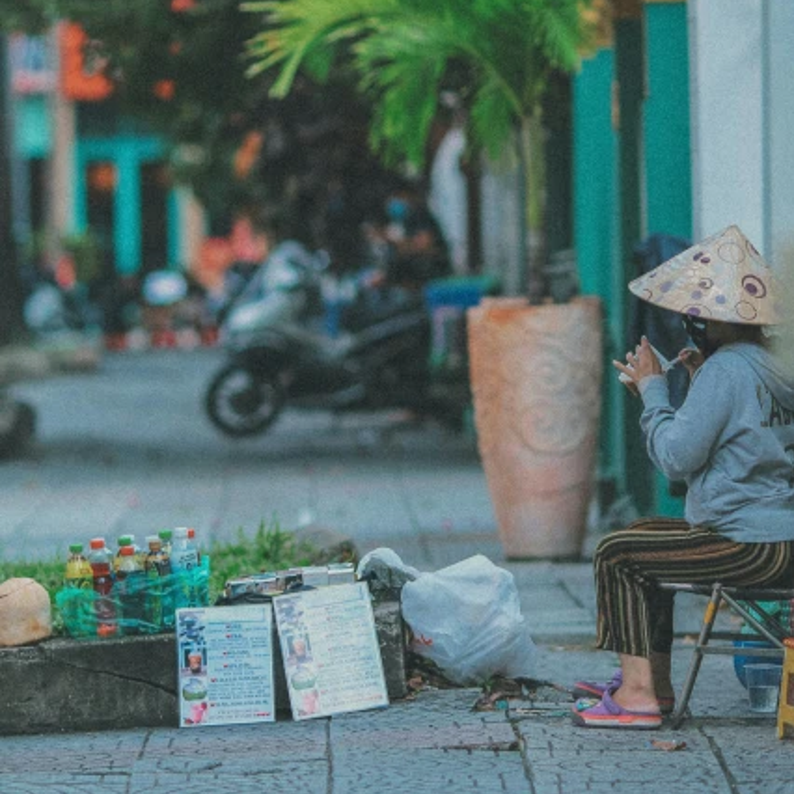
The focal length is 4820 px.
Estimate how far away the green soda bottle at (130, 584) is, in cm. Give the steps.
Opposite edges: (129, 536), (131, 634)
Physical size ≈ 30.3 cm
Size in pixels = √((131 − 129)² + (634 − 536)²) = 98 px
Depth = focal length × physical size ÷ size in pixels = 4820 × 30.3 ÷ 98 = 1490.3 cm
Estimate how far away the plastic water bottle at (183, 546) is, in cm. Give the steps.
Opposite edges: (184, 527), (184, 570)
Physical size ≈ 13.2 cm
Size in pixels = 570 − 527 = 43 px
Depth = focal length × physical size ÷ size in pixels = 4820 × 13.2 ÷ 43 = 1479.6 cm
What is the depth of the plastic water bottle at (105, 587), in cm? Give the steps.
Opposite edges: (98, 537), (107, 637)
Physical size ≈ 31.1 cm
Size in pixels = √((107 − 98)² + (637 − 537)²) = 100 px
Depth = focal length × physical size ÷ size in pixels = 4820 × 31.1 ÷ 100 = 1499.0 cm
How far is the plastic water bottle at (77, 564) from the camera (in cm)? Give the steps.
Opposite edges: (78, 543), (78, 588)
Physical size ≈ 14.0 cm
Size in pixels = 588 − 543 = 45 px
Depth = focal length × physical size ÷ size in pixels = 4820 × 14.0 ÷ 45 = 1499.6 cm
